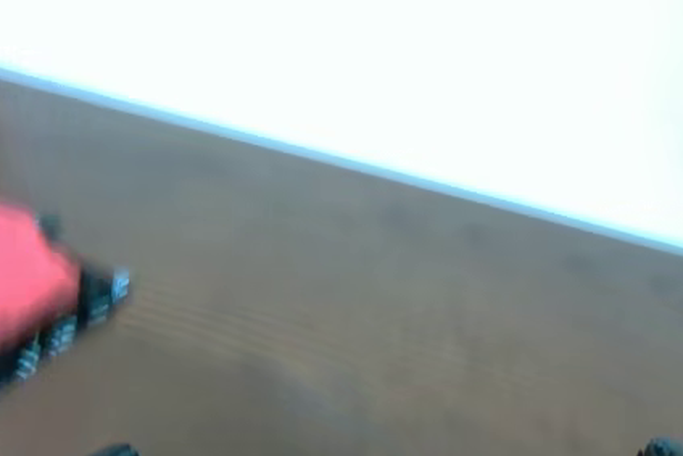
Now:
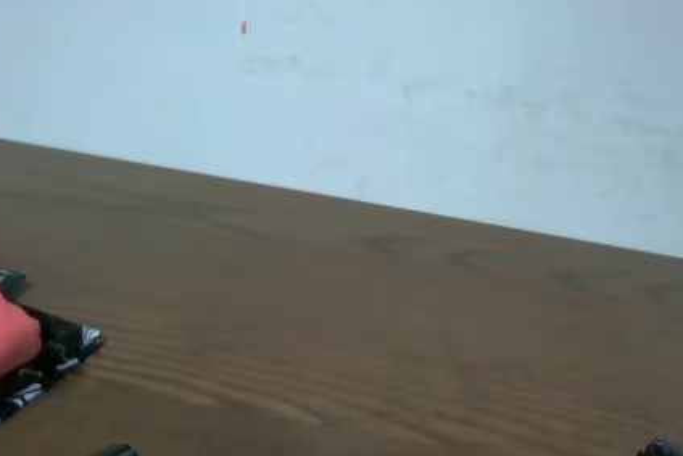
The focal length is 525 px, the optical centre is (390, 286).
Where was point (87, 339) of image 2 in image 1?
[118, 287]
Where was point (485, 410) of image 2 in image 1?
[487, 386]
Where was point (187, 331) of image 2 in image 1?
[209, 288]
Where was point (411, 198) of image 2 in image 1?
[431, 173]
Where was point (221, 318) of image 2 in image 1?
[242, 278]
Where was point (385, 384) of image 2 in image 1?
[394, 354]
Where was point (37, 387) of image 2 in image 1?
[72, 329]
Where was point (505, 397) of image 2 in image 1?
[506, 375]
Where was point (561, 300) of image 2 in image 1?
[569, 286]
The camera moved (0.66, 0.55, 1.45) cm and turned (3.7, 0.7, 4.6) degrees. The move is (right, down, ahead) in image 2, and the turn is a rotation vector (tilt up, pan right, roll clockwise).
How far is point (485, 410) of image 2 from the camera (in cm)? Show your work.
In image 1: (487, 386)
Lens distortion: small
Without the rotation = (487, 386) rotated by (-3.7, -0.7, -4.6) degrees = (491, 413)
Disparity in x = 491 − 485 = 6 px, too small to triangulate
Estimated depth ≈ 34.9 cm
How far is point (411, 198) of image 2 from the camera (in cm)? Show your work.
In image 1: (431, 173)
Lens distortion: small
Without the rotation = (431, 173) rotated by (-3.7, -0.7, -4.6) degrees = (416, 205)
Disparity in y = 205 − 198 = 7 px, too small to triangulate
Estimated depth ≈ 60.4 cm
